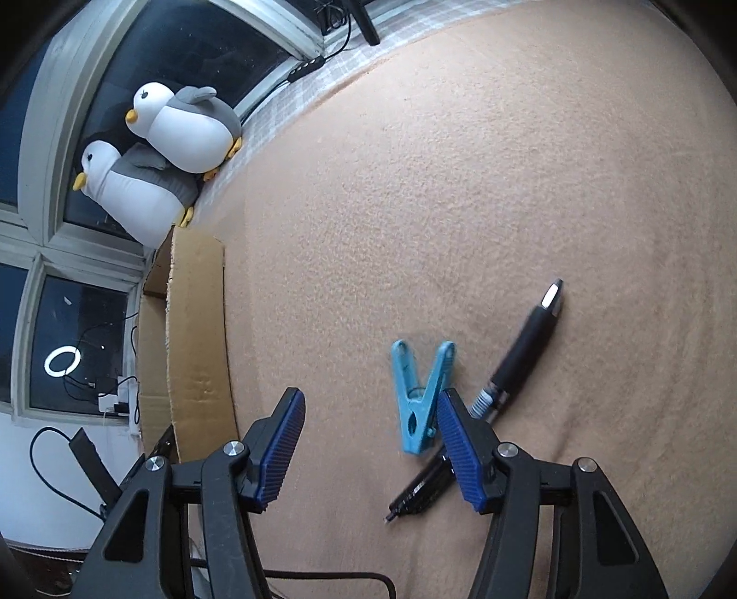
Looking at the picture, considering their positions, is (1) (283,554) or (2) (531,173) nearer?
(2) (531,173)

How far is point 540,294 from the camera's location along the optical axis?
113mm

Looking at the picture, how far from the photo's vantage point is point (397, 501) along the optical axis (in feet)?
0.41

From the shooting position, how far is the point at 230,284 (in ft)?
0.86

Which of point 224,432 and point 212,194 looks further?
point 212,194

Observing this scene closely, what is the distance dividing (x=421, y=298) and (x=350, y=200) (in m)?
0.09

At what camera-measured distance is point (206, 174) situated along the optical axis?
1.246 feet

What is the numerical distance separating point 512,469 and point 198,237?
0.32m

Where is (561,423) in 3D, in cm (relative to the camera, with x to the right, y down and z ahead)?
(8.4, 4.6, 9.8)

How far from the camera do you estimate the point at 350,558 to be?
5.62 inches

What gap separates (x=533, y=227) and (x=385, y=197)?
93 mm

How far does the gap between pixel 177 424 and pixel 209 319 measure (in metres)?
0.10

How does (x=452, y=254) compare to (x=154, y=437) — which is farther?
(x=154, y=437)

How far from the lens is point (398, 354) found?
0.14 meters

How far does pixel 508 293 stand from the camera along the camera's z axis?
12.1 cm

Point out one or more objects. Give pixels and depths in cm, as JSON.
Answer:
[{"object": "tan carpet", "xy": [460, 184], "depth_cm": 14.2}, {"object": "black pen", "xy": [515, 368], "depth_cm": 10.7}, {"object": "blue clothespin", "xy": [422, 398], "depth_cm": 12.7}]

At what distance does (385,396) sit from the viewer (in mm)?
150

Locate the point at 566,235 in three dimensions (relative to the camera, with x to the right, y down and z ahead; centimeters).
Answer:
(9.3, -4.0, 10.7)
